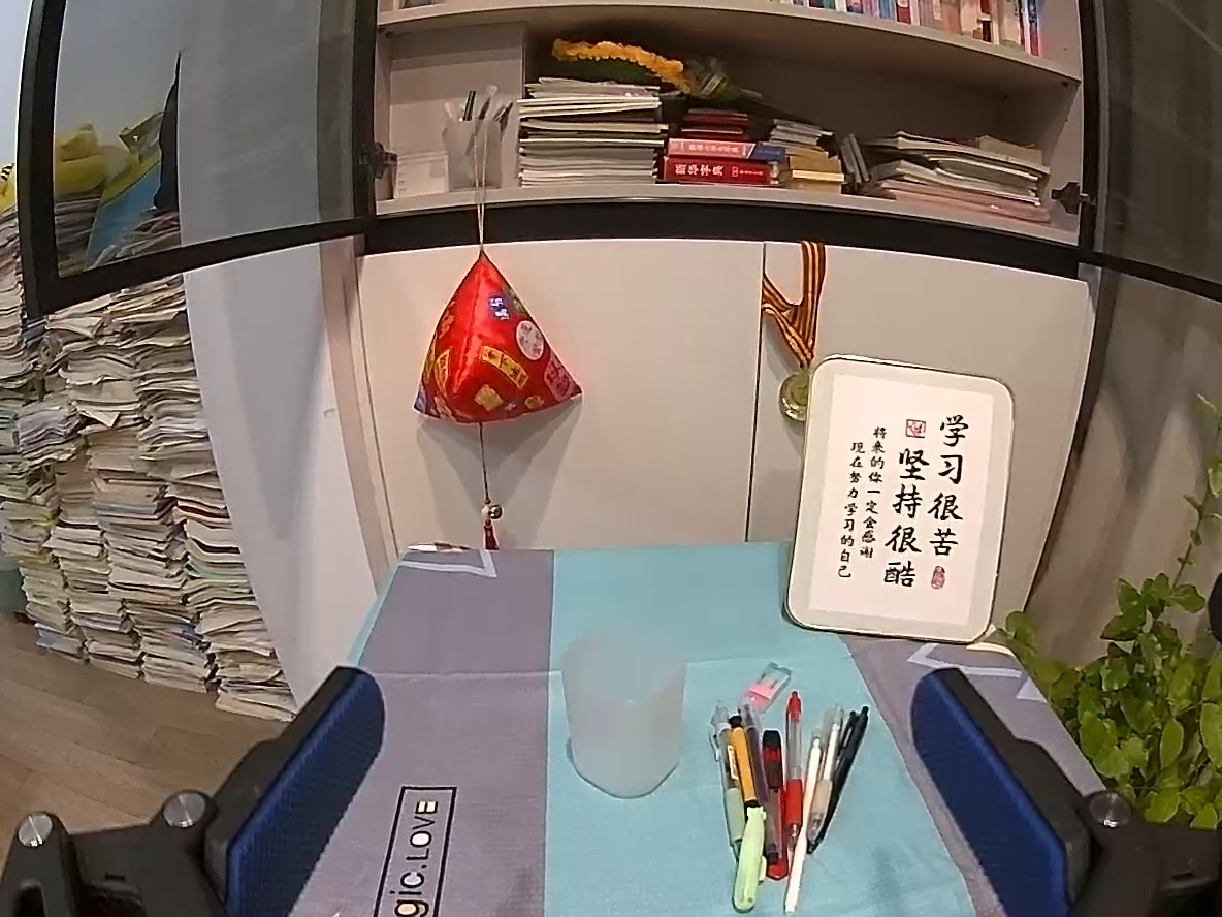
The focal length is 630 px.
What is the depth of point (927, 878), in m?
0.307
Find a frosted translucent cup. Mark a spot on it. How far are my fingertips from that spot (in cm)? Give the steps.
Where the fingertips would meet: pixel (655, 657), depth ~ 13.1 cm
Frosted translucent cup: pixel (620, 677), depth ~ 38.4 cm
Forward = object depth - fingertip depth = 38.4 - 13.1 = 25.3 cm
Right of the fingertips ~ -2.2 cm
Down from the fingertips ~ 8.1 cm
Straight-line distance = sqrt(forward**2 + right**2 + down**2) = sqrt(25.3**2 + (-2.2)**2 + 8.1**2) = 26.7 cm
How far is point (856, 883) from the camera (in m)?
0.311
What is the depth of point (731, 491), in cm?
86.9
